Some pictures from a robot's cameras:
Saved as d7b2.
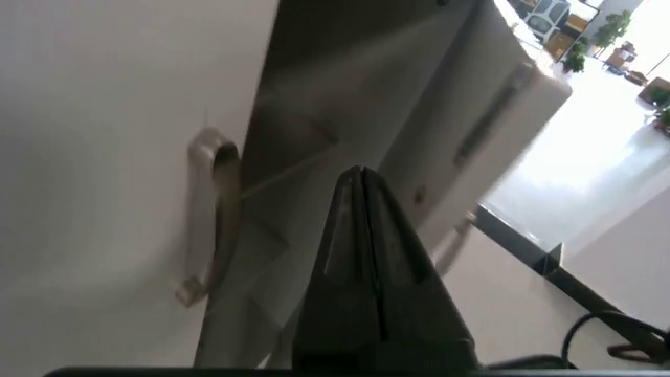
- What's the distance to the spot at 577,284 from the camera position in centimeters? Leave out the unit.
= 120.7
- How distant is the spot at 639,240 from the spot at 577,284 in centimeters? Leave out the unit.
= 24.3
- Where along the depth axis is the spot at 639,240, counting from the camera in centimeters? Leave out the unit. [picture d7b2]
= 107.3
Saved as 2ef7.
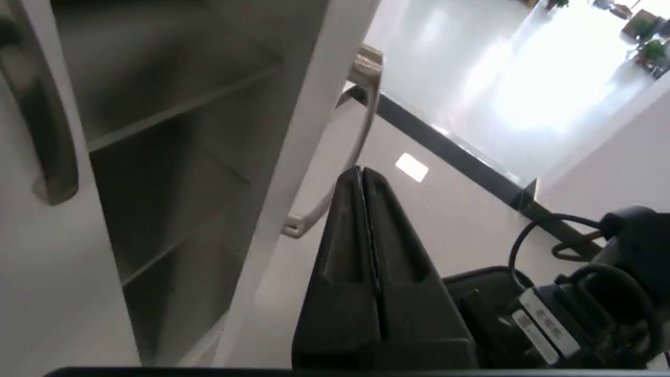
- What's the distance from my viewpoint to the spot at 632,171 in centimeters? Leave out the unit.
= 105.6
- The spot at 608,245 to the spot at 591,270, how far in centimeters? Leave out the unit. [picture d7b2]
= 10.9
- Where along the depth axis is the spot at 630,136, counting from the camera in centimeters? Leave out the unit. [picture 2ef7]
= 102.9
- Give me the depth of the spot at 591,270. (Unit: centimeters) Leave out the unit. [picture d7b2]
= 117.3
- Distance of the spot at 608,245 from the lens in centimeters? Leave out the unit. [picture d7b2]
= 112.5
